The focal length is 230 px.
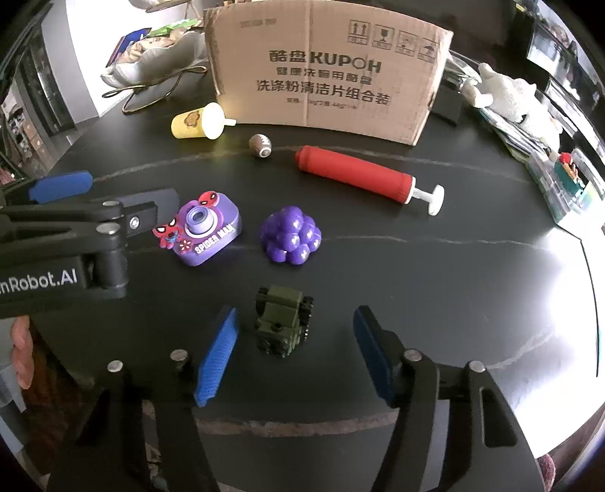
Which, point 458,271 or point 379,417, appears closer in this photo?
point 379,417

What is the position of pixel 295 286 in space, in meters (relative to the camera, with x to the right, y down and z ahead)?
(-0.001, 0.026, 0.151)

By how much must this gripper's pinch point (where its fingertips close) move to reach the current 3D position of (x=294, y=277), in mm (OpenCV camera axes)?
(-2, -17, 25)

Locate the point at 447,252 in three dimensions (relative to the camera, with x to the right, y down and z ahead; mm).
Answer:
(124, 4, 162)

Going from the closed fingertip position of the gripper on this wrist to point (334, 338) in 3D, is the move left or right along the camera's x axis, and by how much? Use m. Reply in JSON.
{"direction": "right", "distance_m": 0.022}

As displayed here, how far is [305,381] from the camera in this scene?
0.394 feet

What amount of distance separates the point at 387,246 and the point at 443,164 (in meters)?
0.151

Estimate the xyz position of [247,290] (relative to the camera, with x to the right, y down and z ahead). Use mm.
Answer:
(-32, 28, 149)

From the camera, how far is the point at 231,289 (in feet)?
0.490

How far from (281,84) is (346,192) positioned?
13.2 centimetres

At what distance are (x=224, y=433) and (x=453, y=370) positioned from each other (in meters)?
0.127

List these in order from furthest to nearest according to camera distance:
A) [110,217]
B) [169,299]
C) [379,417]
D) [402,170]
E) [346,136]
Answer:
[346,136]
[402,170]
[169,299]
[379,417]
[110,217]

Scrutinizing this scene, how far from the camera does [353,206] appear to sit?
18.4cm

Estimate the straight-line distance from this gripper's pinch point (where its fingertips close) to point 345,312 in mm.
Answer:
33

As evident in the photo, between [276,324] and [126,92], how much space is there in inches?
27.13

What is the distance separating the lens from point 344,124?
227 millimetres

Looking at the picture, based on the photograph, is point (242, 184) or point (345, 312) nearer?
point (345, 312)

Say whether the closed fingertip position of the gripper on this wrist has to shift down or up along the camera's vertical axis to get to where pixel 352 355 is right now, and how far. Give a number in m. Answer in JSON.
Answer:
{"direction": "down", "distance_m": 0.029}

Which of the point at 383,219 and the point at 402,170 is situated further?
the point at 402,170

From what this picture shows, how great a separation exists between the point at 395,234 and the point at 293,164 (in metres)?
0.112

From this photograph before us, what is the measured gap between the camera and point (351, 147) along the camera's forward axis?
22.4 centimetres

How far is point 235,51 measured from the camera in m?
0.161

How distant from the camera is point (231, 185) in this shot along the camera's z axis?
19.6 cm

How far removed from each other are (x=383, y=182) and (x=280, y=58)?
0.502ft

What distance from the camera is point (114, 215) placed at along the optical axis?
6.2 centimetres

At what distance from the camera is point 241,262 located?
159 mm

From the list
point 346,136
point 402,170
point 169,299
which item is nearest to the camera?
point 169,299
